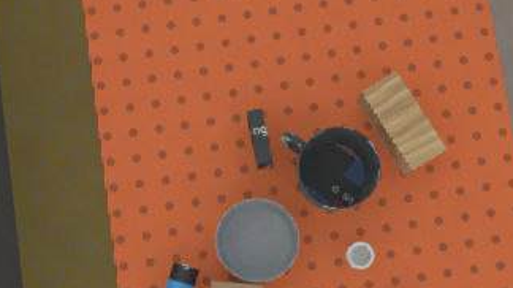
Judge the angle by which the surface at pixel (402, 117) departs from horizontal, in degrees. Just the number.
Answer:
0
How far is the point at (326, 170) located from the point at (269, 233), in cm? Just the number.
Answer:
11
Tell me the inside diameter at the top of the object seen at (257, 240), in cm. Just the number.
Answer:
10
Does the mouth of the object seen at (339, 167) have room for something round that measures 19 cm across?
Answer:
No.
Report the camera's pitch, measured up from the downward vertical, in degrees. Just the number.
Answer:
10
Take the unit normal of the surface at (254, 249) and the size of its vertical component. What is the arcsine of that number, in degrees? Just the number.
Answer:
90
